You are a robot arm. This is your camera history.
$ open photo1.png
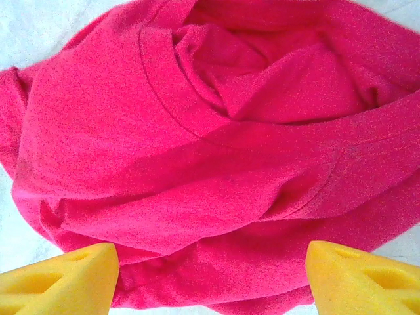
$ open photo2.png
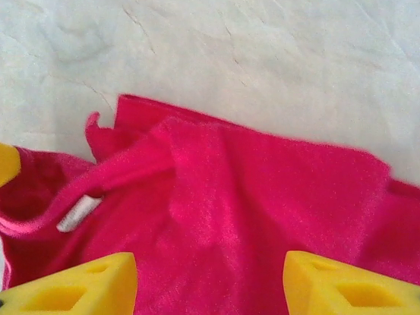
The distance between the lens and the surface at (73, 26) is 24 cm.
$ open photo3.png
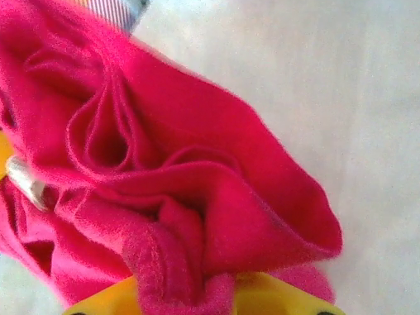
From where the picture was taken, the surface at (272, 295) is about 7 cm away.
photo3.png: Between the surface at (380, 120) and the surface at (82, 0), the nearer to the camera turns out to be the surface at (380, 120).
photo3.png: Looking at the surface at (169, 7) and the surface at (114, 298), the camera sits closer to the surface at (114, 298).
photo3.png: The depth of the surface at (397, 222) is 28 cm.
